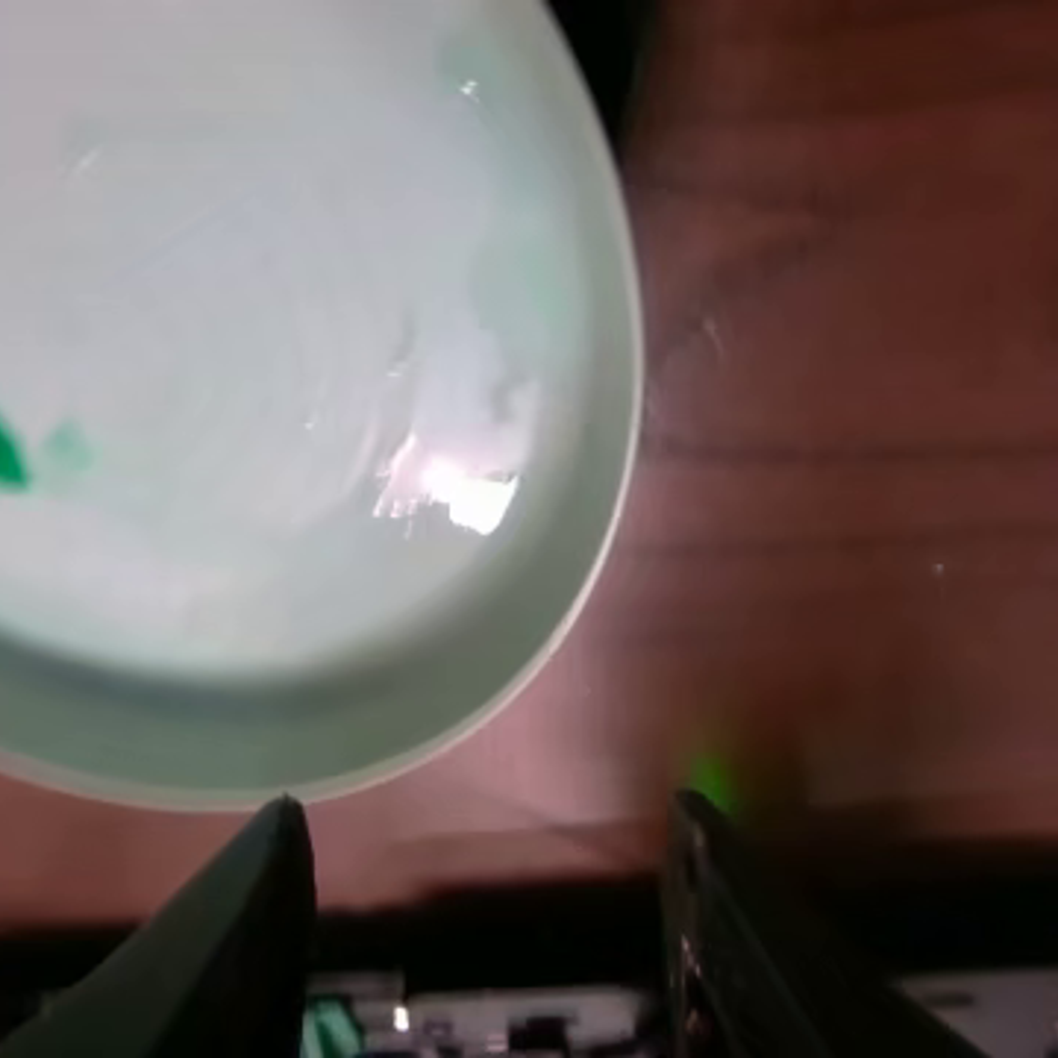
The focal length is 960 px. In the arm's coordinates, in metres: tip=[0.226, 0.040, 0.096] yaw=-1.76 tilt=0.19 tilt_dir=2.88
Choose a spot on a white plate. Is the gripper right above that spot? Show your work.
White plate: at (89, 307)
Going straight down, the gripper lands at: (480, 416)
Gap right in the picture ≈ -0.066 m
Gap up in the picture ≈ 0.020 m
Picture right, in the arm's axes = (cos(yaw), sin(yaw)) = (cos(-1.76), sin(-1.76)) = (-0.188, -0.982)
Picture up, in the arm's axes = (-sin(yaw), cos(yaw)) = (0.982, -0.188)
Move = gap right · picture right + gap up · picture up = -0.066 · (-0.188, -0.982) + 0.020 · (0.982, -0.188) = (0.032, 0.061) m
Target = tip + move = (0.226, 0.040) + (0.032, 0.061) = (0.258, 0.101) m
Distance to move = √(0.032² + 0.061²) = 0.069 m
Lined up (within 0.02 m)? 0.069 ≥ 0.02, so no
